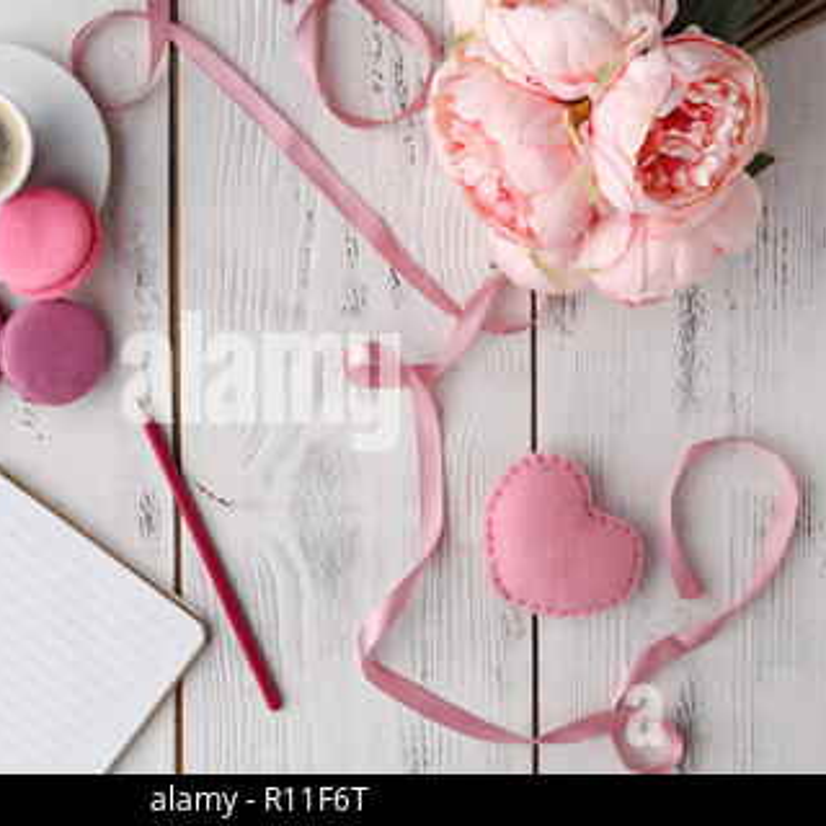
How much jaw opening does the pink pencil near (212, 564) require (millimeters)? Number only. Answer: 7
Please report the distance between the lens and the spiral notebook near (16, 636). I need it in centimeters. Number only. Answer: 82.5
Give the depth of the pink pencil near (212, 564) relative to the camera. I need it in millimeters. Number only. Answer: 824
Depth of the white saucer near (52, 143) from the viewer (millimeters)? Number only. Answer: 806
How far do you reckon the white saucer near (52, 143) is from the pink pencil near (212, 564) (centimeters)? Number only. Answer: 22.1
